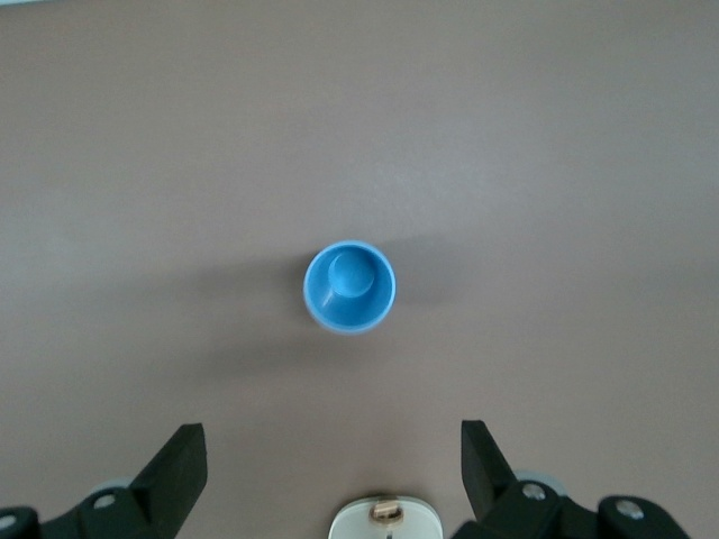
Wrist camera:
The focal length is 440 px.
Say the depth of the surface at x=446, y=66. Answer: It's roughly 472 mm from the lens.
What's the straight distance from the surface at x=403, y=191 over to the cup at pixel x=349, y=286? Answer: Estimated: 123 mm.
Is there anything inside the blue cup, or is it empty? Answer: The blue cup is empty.
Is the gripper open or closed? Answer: The gripper is open.
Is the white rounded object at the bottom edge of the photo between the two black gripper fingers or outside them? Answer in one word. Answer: Between
